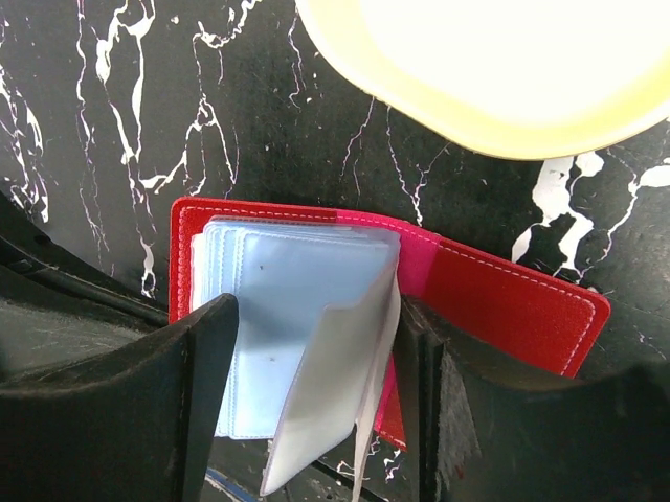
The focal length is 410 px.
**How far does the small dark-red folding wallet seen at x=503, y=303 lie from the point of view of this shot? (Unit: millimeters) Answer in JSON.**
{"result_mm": 146}

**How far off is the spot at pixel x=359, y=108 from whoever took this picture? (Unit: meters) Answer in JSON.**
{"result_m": 0.153}

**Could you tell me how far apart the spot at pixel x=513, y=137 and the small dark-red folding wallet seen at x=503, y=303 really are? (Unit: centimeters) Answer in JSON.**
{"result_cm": 6.6}

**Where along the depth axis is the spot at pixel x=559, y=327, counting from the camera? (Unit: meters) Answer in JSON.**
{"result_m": 0.138}

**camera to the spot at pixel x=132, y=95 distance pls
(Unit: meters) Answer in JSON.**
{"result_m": 0.207}

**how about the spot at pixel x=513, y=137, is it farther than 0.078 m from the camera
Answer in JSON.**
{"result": true}

